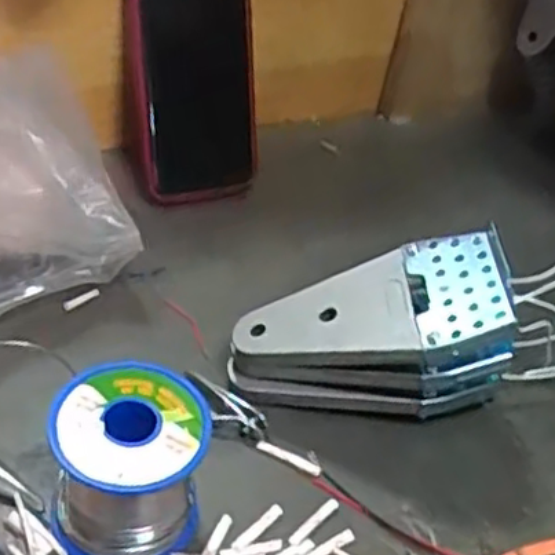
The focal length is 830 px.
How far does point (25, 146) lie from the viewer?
46.5 centimetres

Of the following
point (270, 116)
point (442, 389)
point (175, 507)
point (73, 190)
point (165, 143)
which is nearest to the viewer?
point (175, 507)

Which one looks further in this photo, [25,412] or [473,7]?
[473,7]

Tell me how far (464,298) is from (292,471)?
119 mm

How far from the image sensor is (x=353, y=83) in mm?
673

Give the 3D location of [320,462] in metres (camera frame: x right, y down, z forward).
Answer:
(0.021, 0.092, 0.417)

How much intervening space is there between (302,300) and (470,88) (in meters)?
0.363

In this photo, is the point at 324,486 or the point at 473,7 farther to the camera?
the point at 473,7

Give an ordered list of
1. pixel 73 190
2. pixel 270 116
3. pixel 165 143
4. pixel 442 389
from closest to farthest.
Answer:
pixel 442 389 < pixel 73 190 < pixel 270 116 < pixel 165 143

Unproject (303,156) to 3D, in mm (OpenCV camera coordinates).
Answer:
(20, -94, 642)

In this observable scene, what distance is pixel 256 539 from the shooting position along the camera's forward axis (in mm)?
373

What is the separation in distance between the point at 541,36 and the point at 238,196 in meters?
0.273

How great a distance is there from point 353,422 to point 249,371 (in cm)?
6.1

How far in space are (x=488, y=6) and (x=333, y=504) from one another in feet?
1.493

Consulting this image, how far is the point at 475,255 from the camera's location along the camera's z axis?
413 mm

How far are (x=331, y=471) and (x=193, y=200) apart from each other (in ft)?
0.749

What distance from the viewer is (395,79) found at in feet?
2.244

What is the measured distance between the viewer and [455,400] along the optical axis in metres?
0.432

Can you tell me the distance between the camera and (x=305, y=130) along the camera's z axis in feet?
2.155

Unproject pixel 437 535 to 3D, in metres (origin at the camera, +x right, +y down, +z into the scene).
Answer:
(0.074, 0.120, 0.390)

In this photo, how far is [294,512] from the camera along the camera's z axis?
15.25 inches

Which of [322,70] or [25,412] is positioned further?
[322,70]

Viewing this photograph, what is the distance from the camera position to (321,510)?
39.1 centimetres
